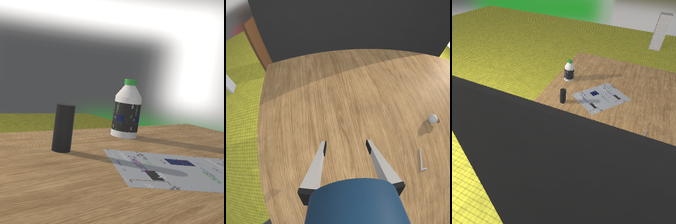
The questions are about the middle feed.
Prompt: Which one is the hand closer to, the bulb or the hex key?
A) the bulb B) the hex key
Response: B

